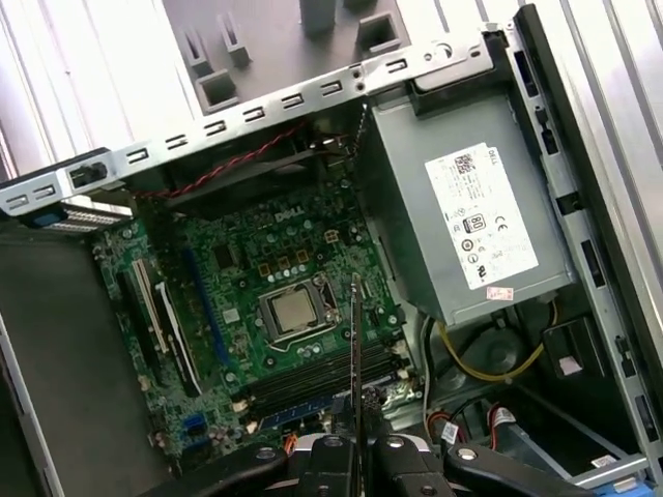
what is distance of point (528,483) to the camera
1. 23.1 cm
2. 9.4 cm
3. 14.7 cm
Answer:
2
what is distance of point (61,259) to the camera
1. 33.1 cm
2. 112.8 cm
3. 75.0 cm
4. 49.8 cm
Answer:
1
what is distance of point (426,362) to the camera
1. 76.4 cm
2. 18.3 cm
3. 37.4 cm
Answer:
3
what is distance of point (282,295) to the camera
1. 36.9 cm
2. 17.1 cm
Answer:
1
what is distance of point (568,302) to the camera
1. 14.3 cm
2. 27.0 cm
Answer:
2
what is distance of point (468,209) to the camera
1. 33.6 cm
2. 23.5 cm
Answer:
2
